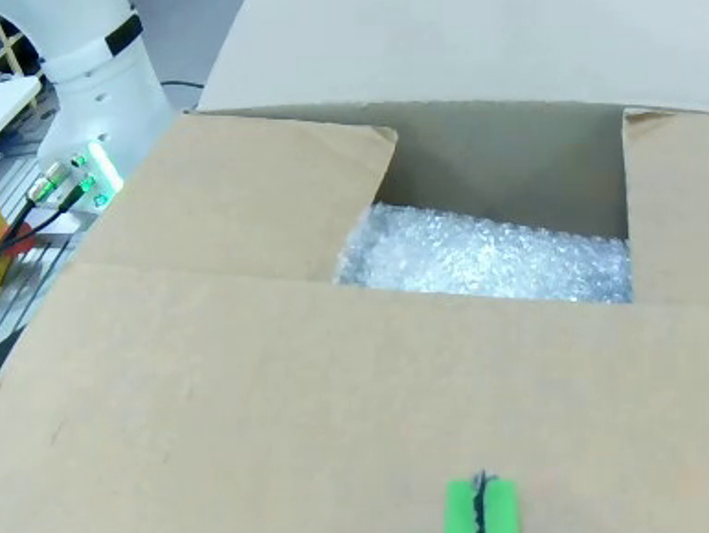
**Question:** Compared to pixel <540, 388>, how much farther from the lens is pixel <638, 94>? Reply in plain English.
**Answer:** Pixel <638, 94> is farther from the camera than pixel <540, 388> by 10.2 centimeters.

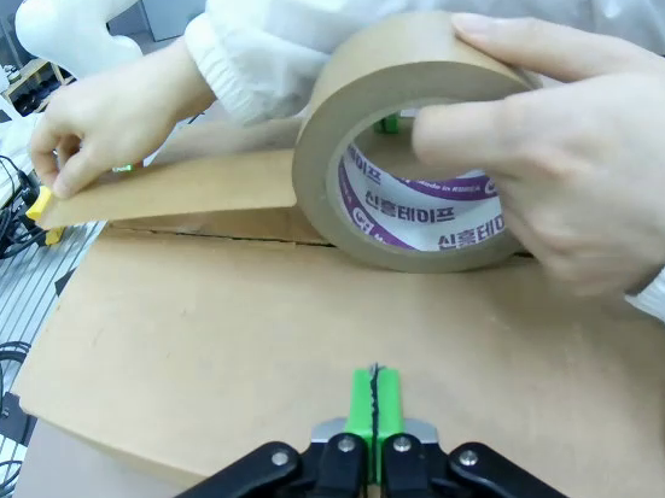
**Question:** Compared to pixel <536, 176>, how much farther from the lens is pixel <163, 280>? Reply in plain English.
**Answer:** Pixel <163, 280> is farther from the camera than pixel <536, 176> by 10.6 centimeters.

